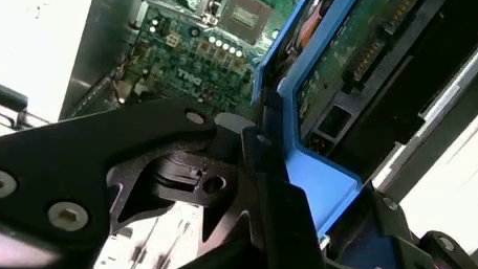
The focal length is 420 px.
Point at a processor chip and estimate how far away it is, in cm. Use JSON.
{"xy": [246, 15], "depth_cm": 39.8}
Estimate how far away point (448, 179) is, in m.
0.520
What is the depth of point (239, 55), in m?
0.415
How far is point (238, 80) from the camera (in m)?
0.435
